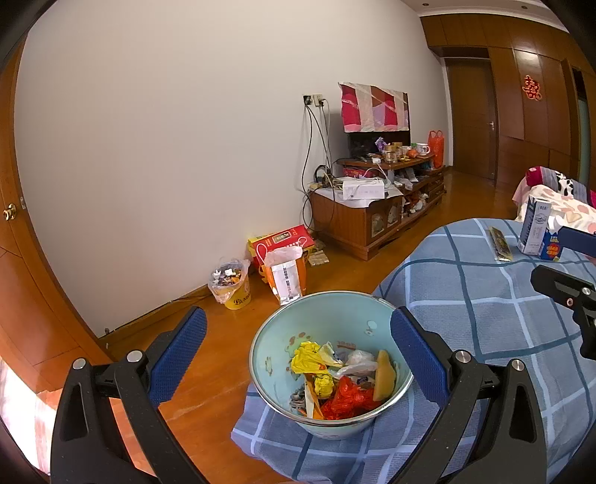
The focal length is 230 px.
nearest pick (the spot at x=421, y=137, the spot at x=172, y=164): The spot at x=172, y=164
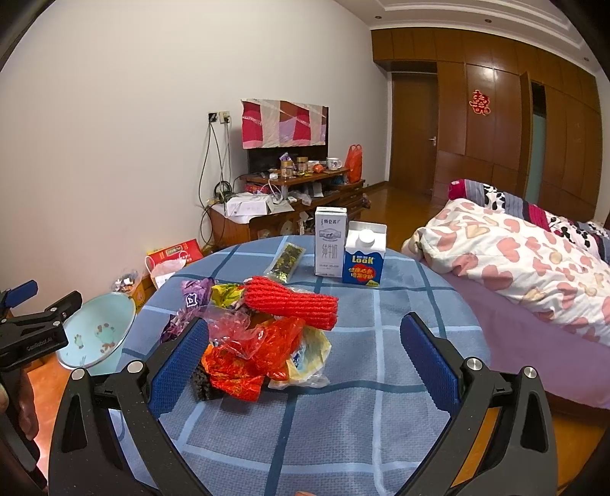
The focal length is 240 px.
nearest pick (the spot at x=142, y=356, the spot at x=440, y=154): The spot at x=142, y=356
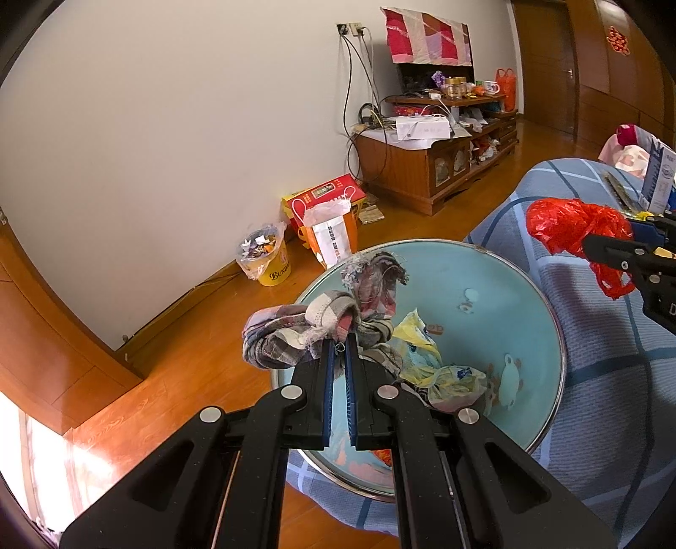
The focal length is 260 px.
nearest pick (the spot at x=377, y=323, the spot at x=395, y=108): The spot at x=377, y=323
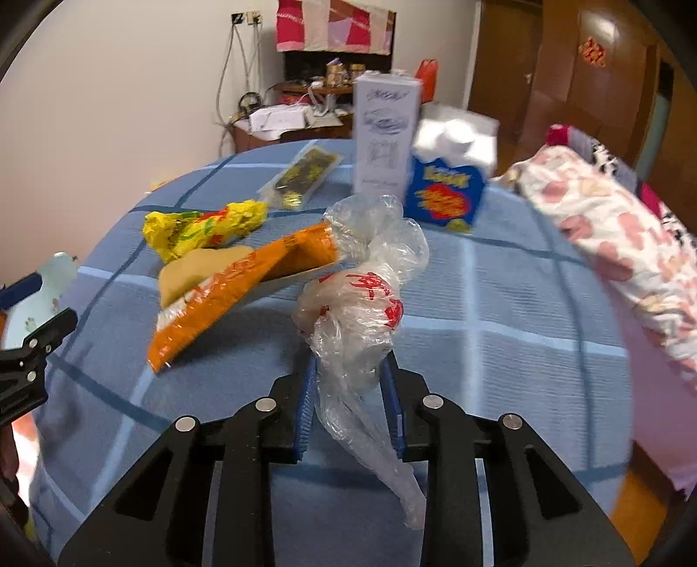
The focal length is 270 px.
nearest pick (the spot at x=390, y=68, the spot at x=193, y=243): The spot at x=193, y=243
